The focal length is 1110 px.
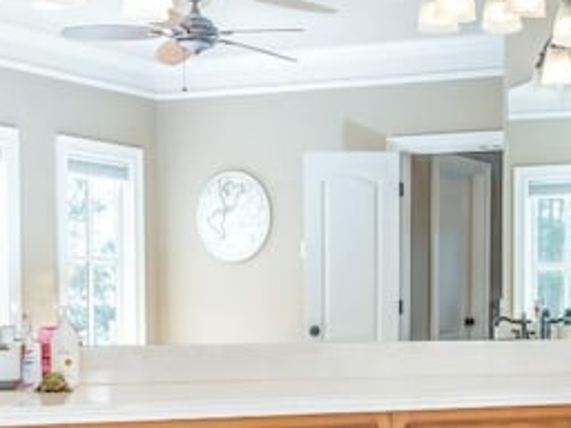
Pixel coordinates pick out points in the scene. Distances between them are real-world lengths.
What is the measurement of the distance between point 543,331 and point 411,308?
1.38 feet

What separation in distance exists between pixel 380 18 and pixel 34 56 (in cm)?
92

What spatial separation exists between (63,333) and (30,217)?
0.32 metres

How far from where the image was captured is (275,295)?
3.04 m

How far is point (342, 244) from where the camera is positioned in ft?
10.1

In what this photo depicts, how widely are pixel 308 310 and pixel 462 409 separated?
2.04 feet

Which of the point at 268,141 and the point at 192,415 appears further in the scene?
the point at 268,141

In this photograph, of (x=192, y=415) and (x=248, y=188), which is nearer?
(x=192, y=415)

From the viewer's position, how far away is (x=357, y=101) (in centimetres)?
315

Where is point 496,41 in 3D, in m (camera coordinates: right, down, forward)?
(0.61, -0.50, 3.20)

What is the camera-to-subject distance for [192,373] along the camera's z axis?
2996 millimetres

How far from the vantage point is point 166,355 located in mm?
2985

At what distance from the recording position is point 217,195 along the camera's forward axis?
306 centimetres

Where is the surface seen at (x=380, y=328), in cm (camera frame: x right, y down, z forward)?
(26, 32, 309)

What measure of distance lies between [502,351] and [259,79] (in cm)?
104

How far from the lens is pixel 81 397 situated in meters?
2.60

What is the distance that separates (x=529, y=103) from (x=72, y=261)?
1.36m

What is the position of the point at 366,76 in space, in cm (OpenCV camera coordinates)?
(23, -38, 315)

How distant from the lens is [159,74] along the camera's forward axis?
121 inches

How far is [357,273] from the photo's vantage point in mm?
3084
